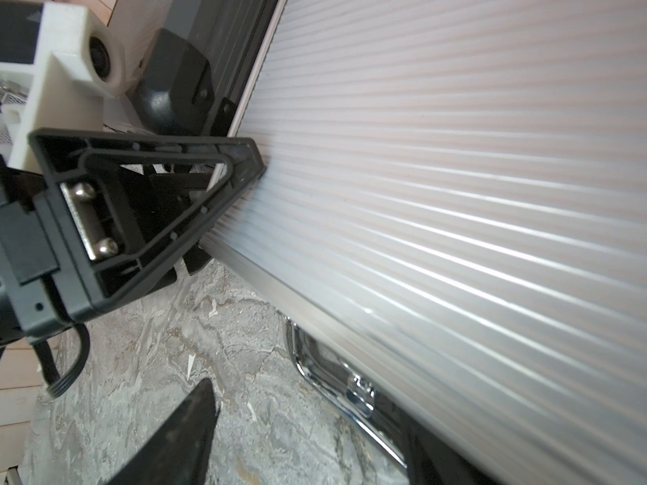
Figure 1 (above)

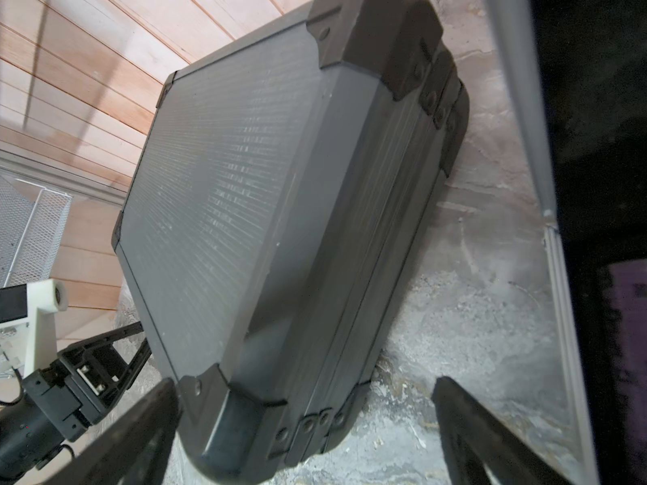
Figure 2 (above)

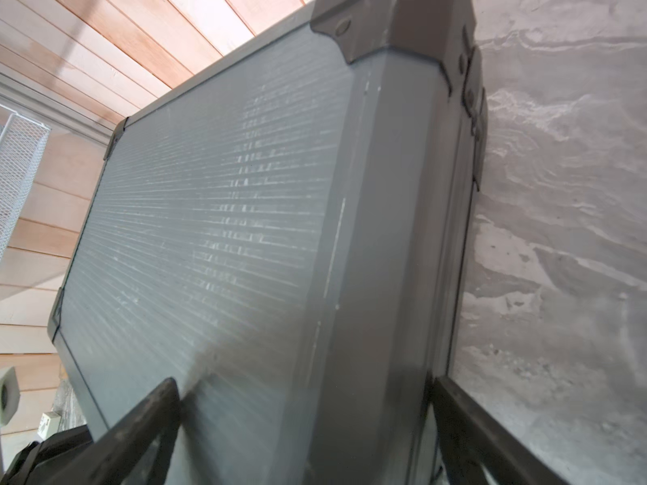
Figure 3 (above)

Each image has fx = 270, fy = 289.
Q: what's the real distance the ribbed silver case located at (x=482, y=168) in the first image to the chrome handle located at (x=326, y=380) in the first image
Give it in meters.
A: roughly 0.122 meters
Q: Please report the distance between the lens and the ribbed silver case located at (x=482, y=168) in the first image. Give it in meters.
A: roughly 0.073 meters
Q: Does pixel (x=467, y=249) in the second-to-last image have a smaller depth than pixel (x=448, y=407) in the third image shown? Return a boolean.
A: false
